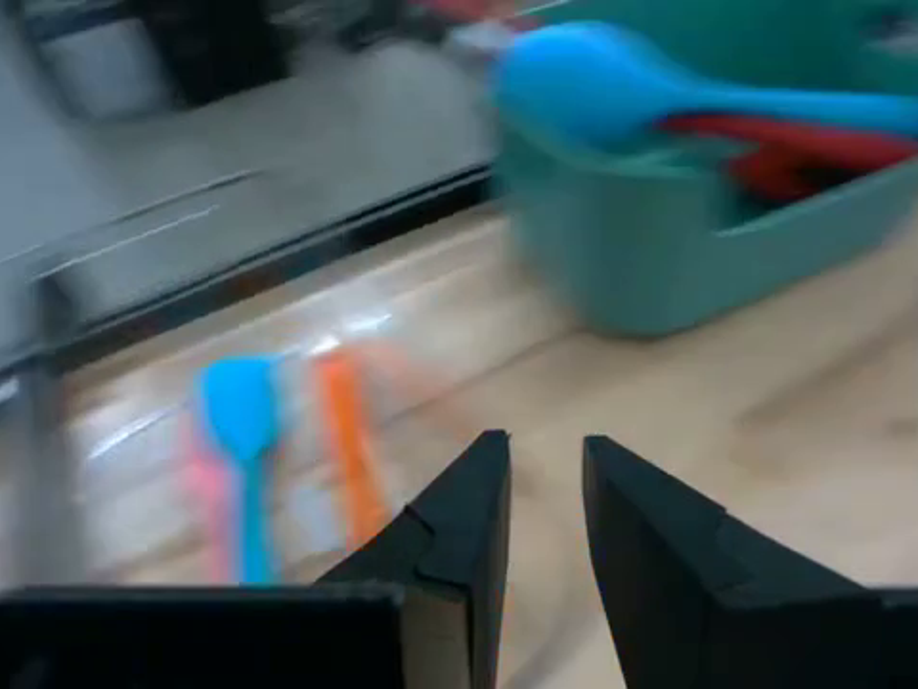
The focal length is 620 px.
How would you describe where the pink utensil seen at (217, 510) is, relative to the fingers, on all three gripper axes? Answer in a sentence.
Move 140 mm left, 116 mm down and 153 mm forward.
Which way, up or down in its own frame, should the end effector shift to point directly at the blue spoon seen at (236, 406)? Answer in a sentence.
For pointing at the blue spoon seen at (236, 406), the required vertical shift in the gripper's own frame is down.
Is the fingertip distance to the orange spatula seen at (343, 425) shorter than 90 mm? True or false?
False.
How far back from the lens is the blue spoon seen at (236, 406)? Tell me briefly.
Roughly 318 mm.
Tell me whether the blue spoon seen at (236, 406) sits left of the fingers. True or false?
True.
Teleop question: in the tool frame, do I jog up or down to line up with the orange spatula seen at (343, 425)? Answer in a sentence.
In the gripper frame, pointing straight at the orange spatula seen at (343, 425) requires the gripper to move down.
